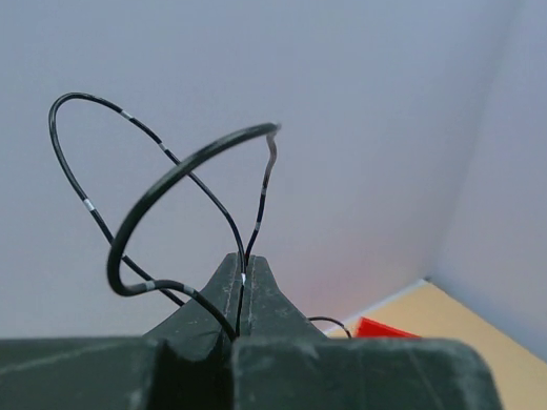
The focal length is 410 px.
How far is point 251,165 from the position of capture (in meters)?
0.56

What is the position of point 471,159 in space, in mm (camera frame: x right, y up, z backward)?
(426, 98, -894)

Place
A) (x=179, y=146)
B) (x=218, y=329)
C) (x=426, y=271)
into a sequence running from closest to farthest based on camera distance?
(x=218, y=329), (x=179, y=146), (x=426, y=271)

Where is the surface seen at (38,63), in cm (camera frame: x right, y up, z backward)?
(-21.1, 12.7, -36.3)

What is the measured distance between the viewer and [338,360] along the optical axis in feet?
0.11

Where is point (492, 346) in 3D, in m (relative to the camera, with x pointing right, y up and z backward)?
(0.465, -0.300, -0.869)

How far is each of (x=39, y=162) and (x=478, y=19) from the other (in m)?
0.69

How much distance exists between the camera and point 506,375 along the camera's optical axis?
0.81 m

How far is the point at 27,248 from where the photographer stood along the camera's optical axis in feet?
1.44

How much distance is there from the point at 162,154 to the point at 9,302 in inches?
9.56

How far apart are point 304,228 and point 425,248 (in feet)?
1.37

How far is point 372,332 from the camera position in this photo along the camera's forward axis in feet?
2.60

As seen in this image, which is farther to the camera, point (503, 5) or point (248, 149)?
point (503, 5)

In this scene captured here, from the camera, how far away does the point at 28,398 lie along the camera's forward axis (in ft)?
0.10

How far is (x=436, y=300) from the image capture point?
0.98 m

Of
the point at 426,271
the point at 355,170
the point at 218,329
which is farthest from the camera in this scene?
the point at 426,271

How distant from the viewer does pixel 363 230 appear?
787mm

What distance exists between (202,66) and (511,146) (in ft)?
2.18

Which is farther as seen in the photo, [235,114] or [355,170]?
[355,170]

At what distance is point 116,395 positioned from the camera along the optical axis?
31mm

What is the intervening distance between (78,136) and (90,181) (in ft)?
0.17

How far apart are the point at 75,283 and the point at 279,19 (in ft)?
1.30
